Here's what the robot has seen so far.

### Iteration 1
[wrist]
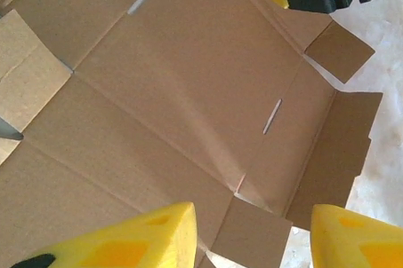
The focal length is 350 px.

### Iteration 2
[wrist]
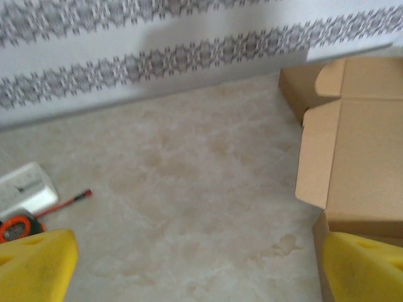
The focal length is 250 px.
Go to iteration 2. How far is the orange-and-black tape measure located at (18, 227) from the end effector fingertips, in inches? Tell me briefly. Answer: Estimated at 15.4 inches.

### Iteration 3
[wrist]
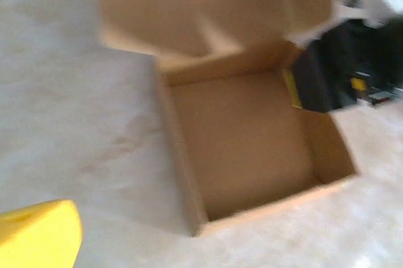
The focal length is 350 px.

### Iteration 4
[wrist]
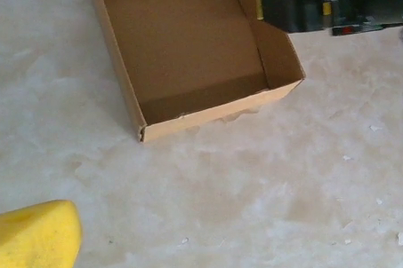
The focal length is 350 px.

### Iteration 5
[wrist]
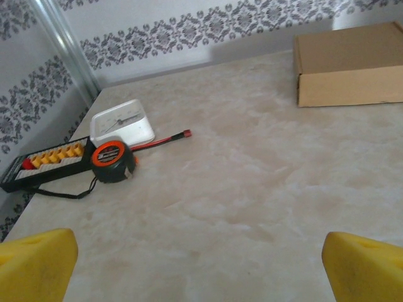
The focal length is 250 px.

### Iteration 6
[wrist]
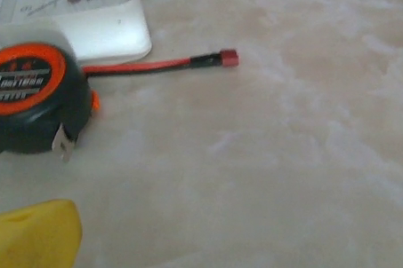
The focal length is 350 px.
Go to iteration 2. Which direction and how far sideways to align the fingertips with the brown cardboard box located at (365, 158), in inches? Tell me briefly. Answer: Maybe 8.5 inches right.
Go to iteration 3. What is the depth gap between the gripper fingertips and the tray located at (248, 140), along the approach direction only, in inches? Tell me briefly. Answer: 9.1 inches in the pointing direction.
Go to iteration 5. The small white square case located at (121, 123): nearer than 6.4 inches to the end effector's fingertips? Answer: no
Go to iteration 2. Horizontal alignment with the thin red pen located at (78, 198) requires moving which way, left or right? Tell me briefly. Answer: Confirmed: left.
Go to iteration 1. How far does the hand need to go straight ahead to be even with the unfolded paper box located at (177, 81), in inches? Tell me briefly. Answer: Close to 6.7 inches.
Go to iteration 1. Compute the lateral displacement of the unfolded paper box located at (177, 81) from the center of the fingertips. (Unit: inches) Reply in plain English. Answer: 2.3 inches left to line up with the unfolded paper box located at (177, 81).
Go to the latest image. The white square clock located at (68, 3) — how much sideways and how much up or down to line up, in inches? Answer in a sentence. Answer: Move the gripper 4.6 inches left and 1.1 inches up.
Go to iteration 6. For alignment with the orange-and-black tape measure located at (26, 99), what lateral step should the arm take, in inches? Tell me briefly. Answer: Best guess: 4.1 inches left.
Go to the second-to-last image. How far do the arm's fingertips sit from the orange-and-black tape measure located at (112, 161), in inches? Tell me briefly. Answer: About 9.5 inches straight-line.
